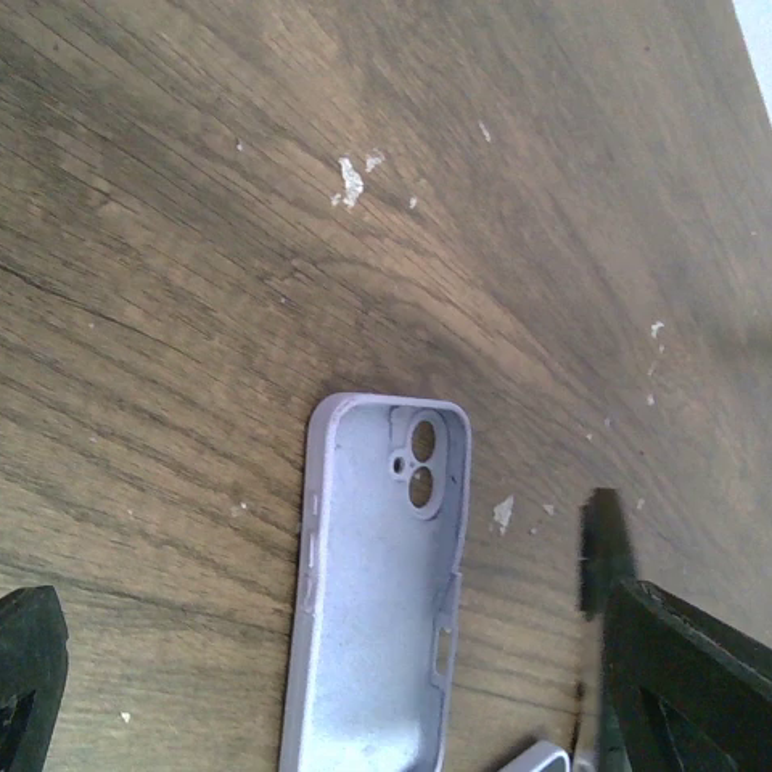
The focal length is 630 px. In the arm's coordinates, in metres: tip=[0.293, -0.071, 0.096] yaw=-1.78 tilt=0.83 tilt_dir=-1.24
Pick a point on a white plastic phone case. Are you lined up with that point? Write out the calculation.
White plastic phone case: pixel (381, 550)
Where the gripper would land if it went straight down: (97, 519)
Gap right in the image ≈ 0.102 m
Gap up in the image ≈ -0.028 m
Image right, in the arm's axes = (cos(yaw), sin(yaw)) = (cos(-1.78), sin(-1.78)) = (-0.208, -0.978)
Image up, in the arm's axes = (-sin(yaw), cos(yaw)) = (0.978, -0.208)
Move = gap right * image right + gap up * image up = 0.102 * (-0.208, -0.978) + (-0.028) * (0.978, -0.208) = (-0.049, -0.094) m
Goal = tip + move = (0.293, -0.071) + (-0.049, -0.094) = (0.244, -0.165) m
Length of the move = sqrt((-0.049)^2 + (-0.094)^2) = 0.106 m
Lined up (within 0.02 m)? 0.106 >= 0.02, so no
